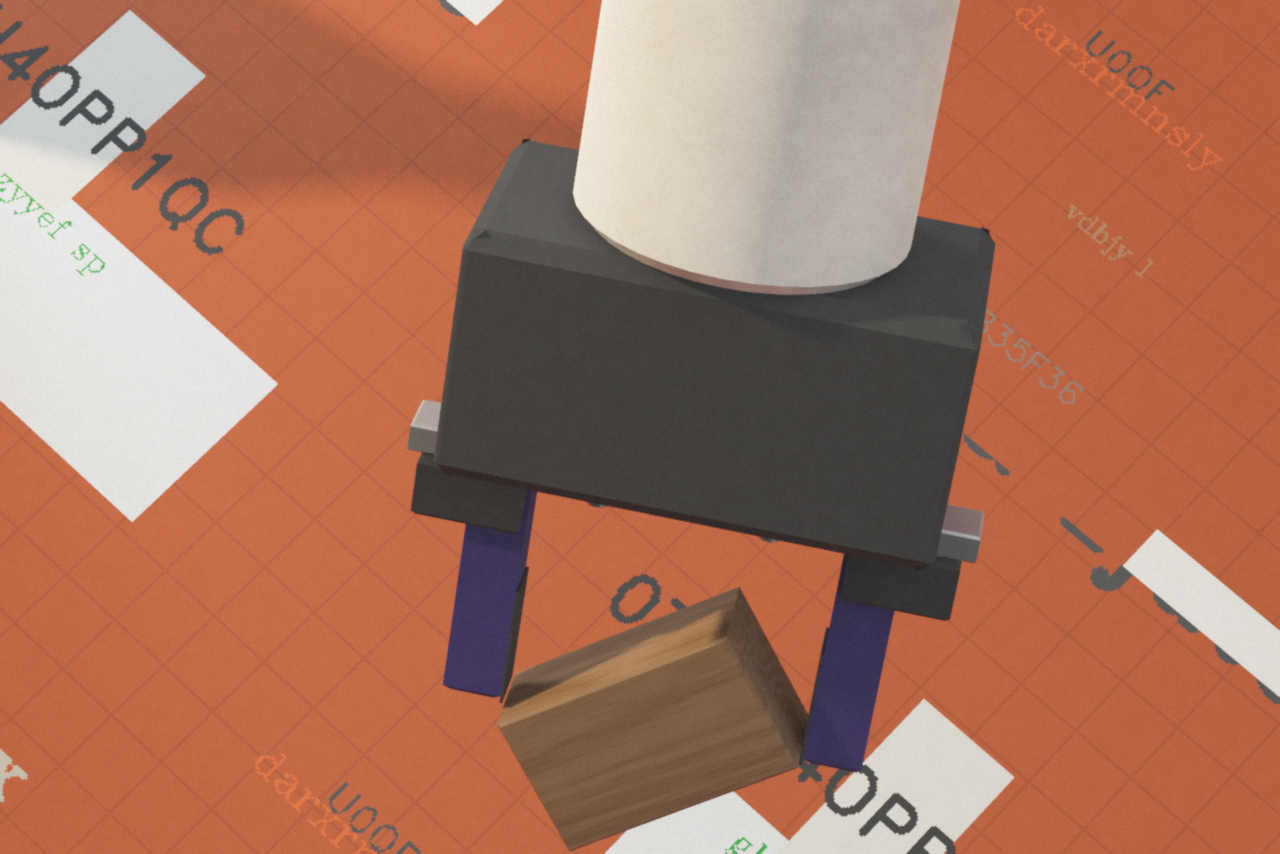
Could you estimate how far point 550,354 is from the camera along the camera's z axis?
650 mm

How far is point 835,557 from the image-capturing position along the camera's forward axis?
94.7 cm

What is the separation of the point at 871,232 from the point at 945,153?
0.36 m

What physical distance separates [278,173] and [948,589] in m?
0.37

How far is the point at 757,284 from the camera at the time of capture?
63.4 cm

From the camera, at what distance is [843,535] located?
0.66m

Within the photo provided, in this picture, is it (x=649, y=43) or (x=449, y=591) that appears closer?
(x=649, y=43)

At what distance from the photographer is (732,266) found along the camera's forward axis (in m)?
0.63

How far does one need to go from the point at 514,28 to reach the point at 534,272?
378 mm

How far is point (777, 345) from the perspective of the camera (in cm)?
64.3

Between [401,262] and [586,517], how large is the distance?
0.09 meters

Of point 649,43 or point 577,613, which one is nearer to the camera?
point 649,43

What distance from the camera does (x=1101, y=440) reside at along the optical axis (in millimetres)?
959

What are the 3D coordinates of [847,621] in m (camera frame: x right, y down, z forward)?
(0.041, 0.039, 0.689)

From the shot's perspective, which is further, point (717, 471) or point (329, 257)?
point (329, 257)

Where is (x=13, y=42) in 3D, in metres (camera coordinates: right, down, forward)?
(-0.183, -0.112, 1.011)

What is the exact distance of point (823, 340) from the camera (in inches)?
25.24
